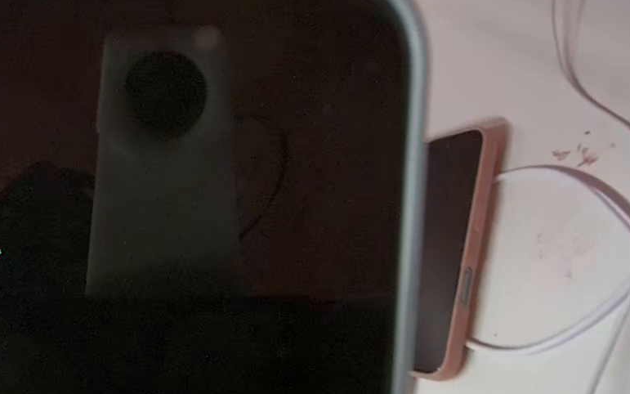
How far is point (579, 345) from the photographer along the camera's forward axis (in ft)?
1.013

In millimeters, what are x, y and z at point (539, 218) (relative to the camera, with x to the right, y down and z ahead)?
(116, 12, 352)

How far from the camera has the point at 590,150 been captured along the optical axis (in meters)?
0.347

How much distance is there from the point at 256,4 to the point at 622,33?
339 millimetres

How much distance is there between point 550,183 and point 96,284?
324 millimetres

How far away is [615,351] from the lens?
0.971ft

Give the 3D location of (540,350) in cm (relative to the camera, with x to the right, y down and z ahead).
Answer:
(10.7, 7.3, 31.9)

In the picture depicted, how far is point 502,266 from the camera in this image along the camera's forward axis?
356 millimetres

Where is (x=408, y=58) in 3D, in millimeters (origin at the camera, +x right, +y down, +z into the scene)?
(11, -16, 77)

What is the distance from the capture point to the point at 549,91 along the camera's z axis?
0.382 meters

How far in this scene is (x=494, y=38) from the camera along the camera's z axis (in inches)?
17.05

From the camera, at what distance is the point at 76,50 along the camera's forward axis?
65 millimetres

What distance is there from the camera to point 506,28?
0.428 metres

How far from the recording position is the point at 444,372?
343 millimetres
